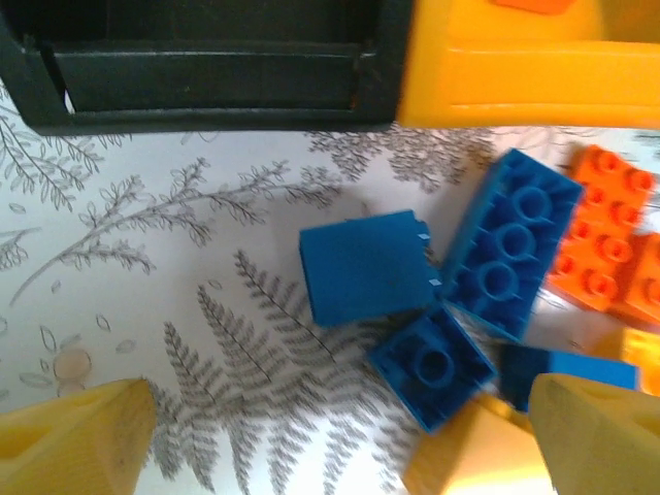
If I stand where the camera is, which way do I move my hand to go from the yellow-orange lego at x=485, y=453 to the red-orange lego at x=594, y=246, right or left?
Answer: right
Printed on a clear overhead transparency and flipped over, which side of the red-orange lego at x=594, y=246 would the yellow-orange lego at x=485, y=453 show up on, right or left?
Answer: right
Would the right arm have the shorter reach to the blue lego at x=431, y=363, if arms stood at the photo's left and right edges?
Answer: yes
